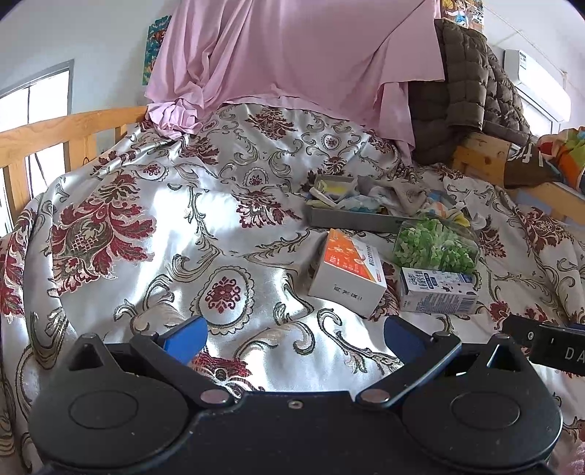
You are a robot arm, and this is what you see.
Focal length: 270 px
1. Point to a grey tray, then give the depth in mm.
x=351, y=218, 488 mm
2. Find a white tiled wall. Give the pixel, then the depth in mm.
No white tiled wall in this image
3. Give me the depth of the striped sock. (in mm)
Striped sock not visible
